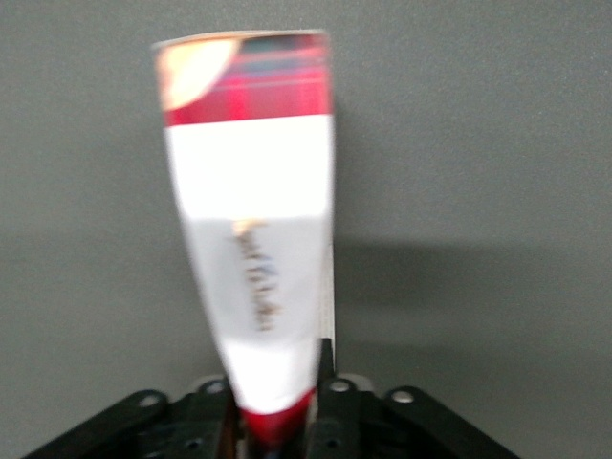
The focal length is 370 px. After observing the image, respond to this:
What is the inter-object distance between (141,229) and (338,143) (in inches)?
4.02

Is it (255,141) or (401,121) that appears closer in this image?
(255,141)

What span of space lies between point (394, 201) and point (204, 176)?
0.322ft

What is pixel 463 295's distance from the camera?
0.581 ft

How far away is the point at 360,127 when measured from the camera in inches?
6.40

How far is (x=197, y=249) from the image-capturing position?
4.00 inches

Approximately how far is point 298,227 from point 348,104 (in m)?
0.083

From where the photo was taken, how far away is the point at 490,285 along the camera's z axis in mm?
176

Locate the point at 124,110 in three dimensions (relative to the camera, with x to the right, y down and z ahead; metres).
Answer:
(-0.083, -0.056, 0.166)

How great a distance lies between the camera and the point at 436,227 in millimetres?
170

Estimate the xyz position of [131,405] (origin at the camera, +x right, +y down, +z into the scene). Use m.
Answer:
(-0.051, 0.049, 0.105)

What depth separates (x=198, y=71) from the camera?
90 mm

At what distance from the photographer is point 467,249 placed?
0.565ft

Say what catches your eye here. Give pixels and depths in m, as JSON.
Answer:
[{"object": "red cookie box", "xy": [253, 221], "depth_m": 0.098}]

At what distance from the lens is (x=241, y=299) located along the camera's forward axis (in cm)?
10.4

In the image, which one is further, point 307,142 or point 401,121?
point 401,121

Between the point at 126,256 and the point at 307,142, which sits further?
the point at 126,256

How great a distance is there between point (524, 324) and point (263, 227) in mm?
149
